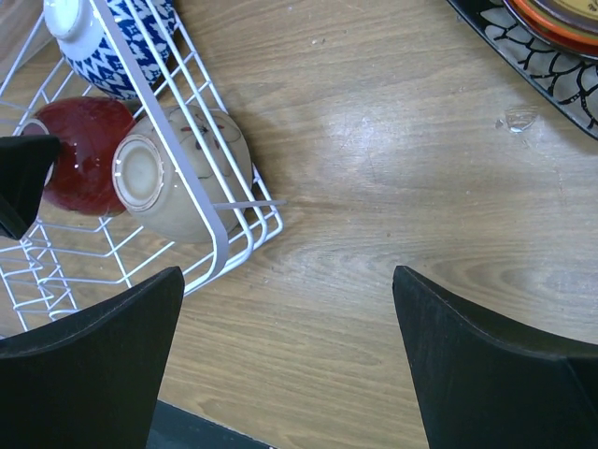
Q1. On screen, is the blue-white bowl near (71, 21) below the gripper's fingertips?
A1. no

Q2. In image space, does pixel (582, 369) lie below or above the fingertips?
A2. below

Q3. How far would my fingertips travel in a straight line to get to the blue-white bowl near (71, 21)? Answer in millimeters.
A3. about 271 millimeters

